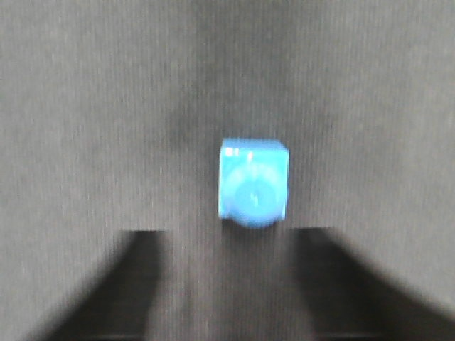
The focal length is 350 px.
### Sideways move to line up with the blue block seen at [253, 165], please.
Maybe 12 millimetres to the right.

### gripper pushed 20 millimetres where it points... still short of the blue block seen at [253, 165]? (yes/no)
Yes.

